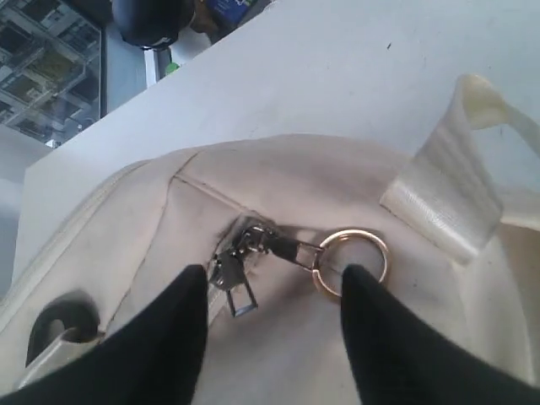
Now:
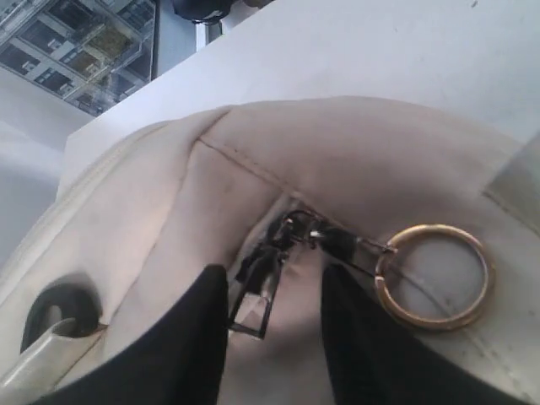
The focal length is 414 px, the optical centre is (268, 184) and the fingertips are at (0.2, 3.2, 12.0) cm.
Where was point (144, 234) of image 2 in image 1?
[133, 253]
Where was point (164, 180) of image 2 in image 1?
[148, 209]
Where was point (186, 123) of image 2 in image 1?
[161, 164]
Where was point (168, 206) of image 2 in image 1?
[153, 229]
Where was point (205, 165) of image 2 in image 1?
[181, 196]
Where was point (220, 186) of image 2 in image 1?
[194, 211]
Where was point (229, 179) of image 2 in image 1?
[200, 205]
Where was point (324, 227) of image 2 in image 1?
[273, 237]
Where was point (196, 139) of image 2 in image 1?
[172, 177]
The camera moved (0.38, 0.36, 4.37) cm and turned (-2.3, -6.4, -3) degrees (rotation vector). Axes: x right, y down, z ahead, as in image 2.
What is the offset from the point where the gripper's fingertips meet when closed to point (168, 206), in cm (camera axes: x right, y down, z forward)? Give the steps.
In image 1: (153, 229)
Lens distortion: small
Without the rotation = (153, 229) rotated by (2.3, 6.4, 3) degrees = (200, 207)
Shift in x = 200 - 168 = 32 px
Pixels from centre = 200 - 268 = -68 px
Depth = (focal length * move right - pixels from centre * move ahead) / shift = (414 * 0.38 - (-68) * 4.37) / 32 = (157.32 - (-297.16)) / 32 = 454.48 / 32 = 14.2 cm
Right of the camera = (x - centre x) * depth / focal length = (168 - 268) * 14.2 / 414 = -3.4 cm
Down from the camera = (y - centre y) * depth / focal length = (206 - 184) * 14.2 / 414 = 0.8 cm
From the fingertips = (right, down, depth) - fingertips = (-3.4, 0.8, 14.2) - (0.2, 3.2, 12.0) = (-3.6, -2.4, 2.2) cm
Between the fingers? no
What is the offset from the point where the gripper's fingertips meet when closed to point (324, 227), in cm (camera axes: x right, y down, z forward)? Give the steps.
In image 1: (273, 237)
Lens distortion: small
Without the rotation = (273, 237) rotated by (2.3, 6.4, 3) degrees = (317, 222)
Shift in x = 317 - 324 = -7 px, too small to triangulate
Depth by eye ≈ 11.9 cm
Right of the camera = (x - centre x) * depth / focal length = (324 - 268) * 11.9 / 414 = 1.6 cm
Down from the camera = (y - centre y) * depth / focal length = (227 - 184) * 11.9 / 414 = 1.2 cm
From the fingertips = (right, down, depth) - fingertips = (1.6, 1.2, 11.9) - (0.2, 3.2, 12.0) = (1.4, -2.0, -0.1) cm
Between the fingers? no
